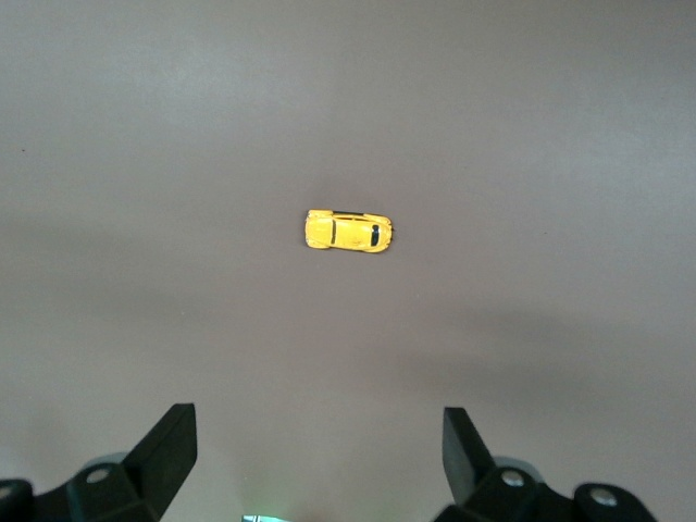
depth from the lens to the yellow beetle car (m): 0.51
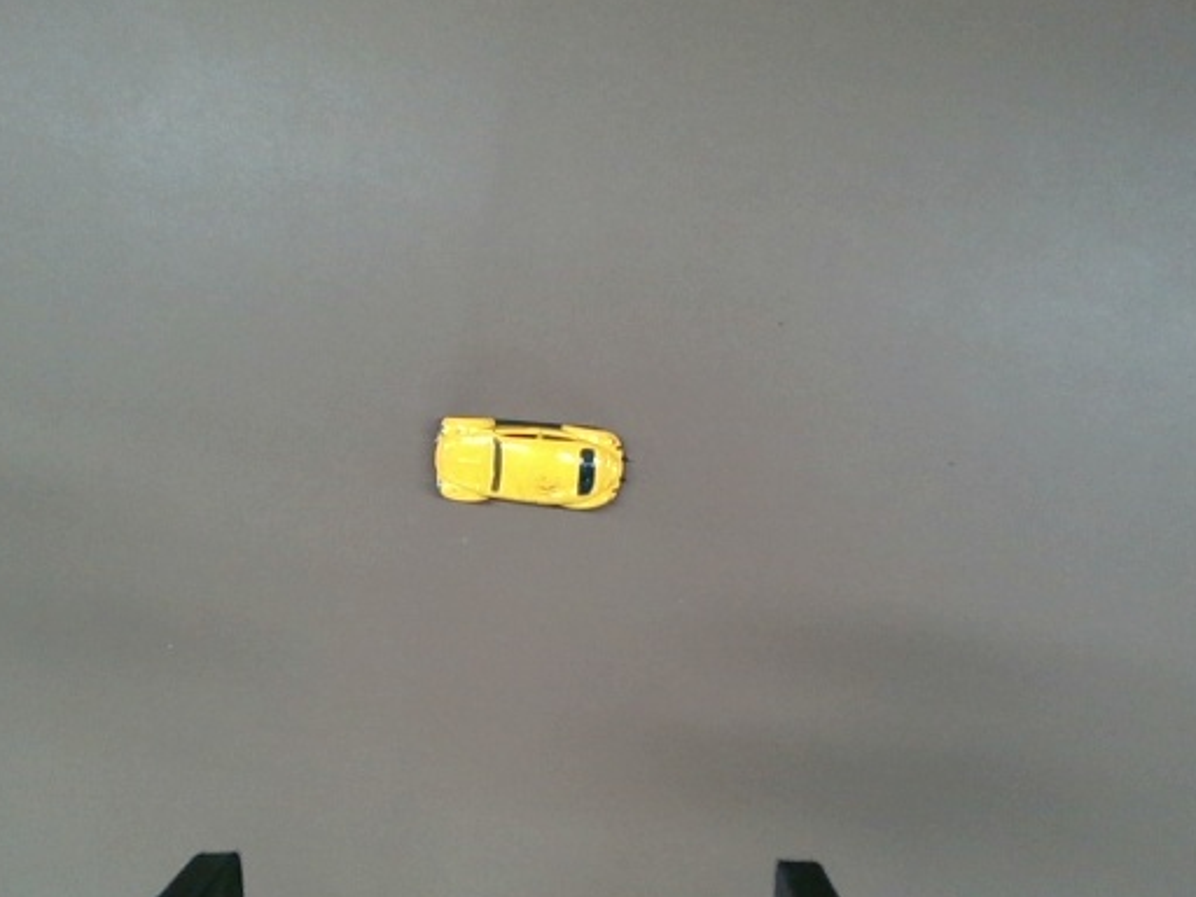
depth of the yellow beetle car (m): 0.50
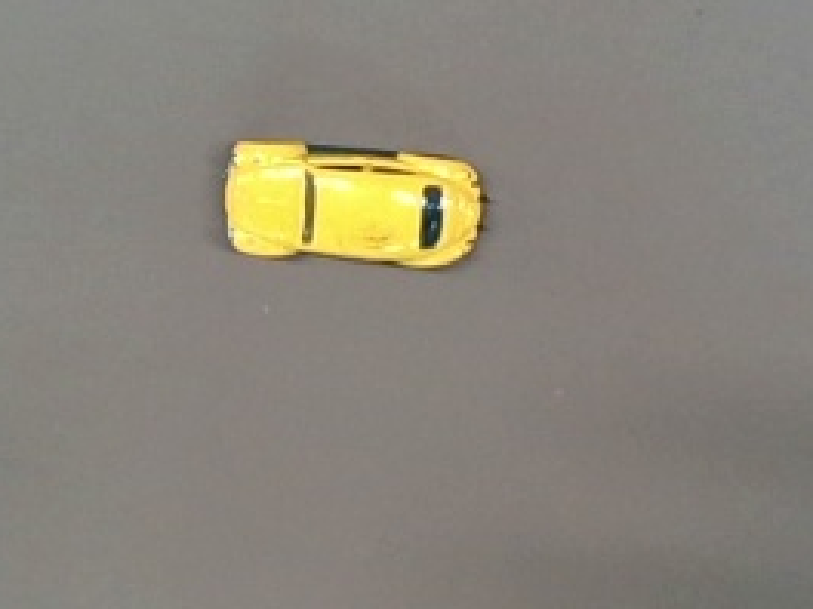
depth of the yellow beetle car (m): 0.48
